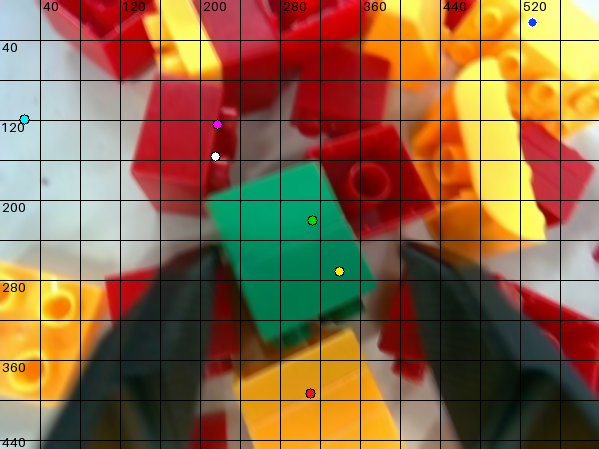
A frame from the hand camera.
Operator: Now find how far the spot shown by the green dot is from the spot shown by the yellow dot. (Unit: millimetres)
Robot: 15
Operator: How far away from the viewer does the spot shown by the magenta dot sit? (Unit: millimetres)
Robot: 96
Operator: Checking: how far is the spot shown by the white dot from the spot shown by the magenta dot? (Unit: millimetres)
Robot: 9
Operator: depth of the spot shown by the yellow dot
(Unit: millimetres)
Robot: 92
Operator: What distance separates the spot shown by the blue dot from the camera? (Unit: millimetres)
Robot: 108
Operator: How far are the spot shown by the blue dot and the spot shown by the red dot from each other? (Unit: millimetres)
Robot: 122
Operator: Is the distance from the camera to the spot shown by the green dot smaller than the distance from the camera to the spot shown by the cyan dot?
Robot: yes
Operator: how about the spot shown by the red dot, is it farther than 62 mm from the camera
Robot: yes
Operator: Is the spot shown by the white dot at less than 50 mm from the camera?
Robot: no
